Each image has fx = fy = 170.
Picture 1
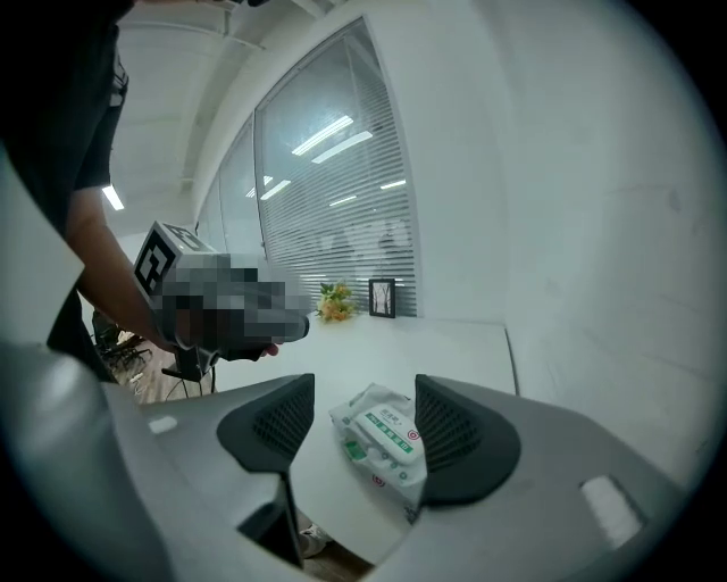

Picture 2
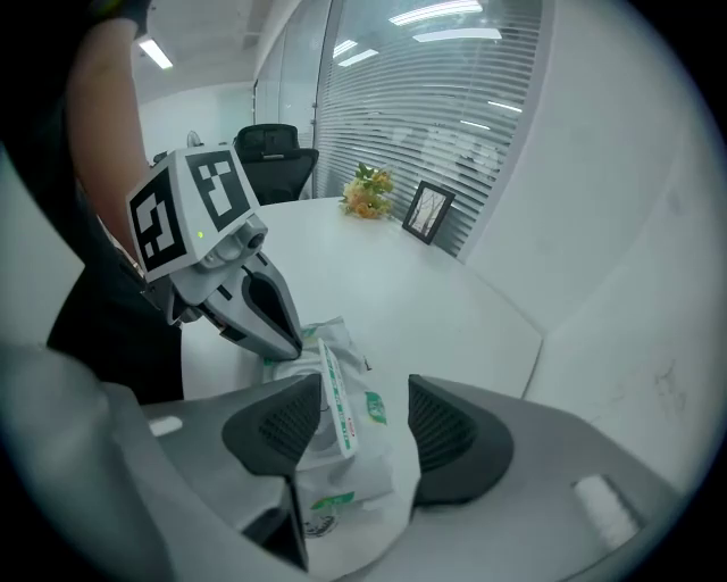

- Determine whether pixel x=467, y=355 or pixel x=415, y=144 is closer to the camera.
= pixel x=467, y=355
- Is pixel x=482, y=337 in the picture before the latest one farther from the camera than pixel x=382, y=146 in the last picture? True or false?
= False
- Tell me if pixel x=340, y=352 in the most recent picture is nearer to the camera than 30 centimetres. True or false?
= True
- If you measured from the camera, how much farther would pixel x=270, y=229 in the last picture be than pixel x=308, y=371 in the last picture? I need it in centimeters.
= 26.7
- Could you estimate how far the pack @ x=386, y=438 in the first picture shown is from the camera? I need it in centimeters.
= 18.7
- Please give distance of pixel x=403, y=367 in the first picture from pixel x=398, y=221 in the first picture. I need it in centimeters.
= 51.7
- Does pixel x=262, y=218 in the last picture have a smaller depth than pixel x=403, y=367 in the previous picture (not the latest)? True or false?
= False
